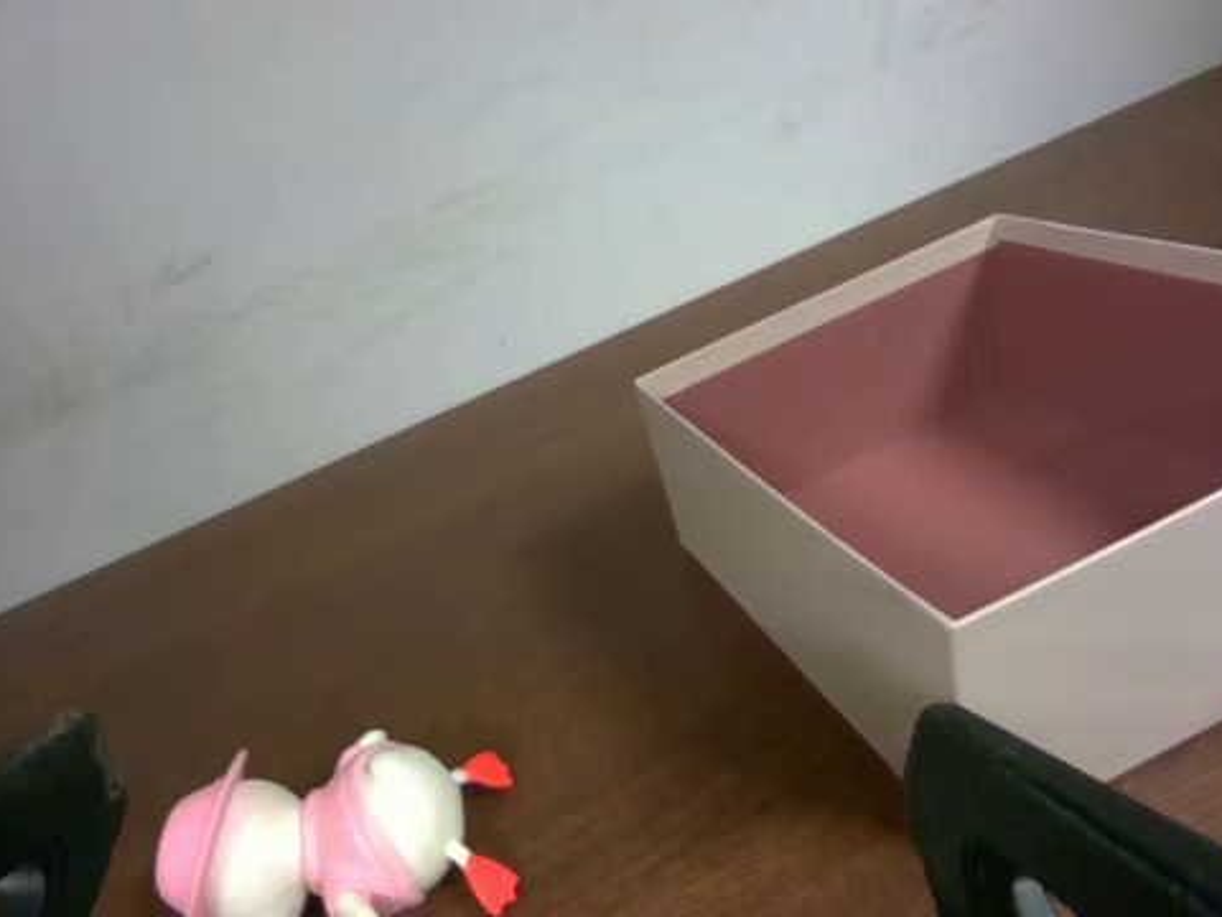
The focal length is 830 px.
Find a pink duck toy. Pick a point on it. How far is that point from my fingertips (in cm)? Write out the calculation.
Where the fingertips would meet: at (512, 754), depth: about 9.5 cm
Pink duck toy: at (360, 844), depth: about 26.9 cm
Ahead = object depth - fingertip depth = 26.9 - 9.5 = 17.4 cm
Right of the fingertips: about -5.2 cm
Down from the fingertips: about 9.1 cm
Total distance = sqrt(ahead^2 + right^2 + down^2) = sqrt(17.4^2 + (-5.2)^2 + 9.1^2) = 20.3 cm
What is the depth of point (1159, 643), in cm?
24.3
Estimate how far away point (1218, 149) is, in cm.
58.3
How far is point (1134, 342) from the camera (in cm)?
32.2
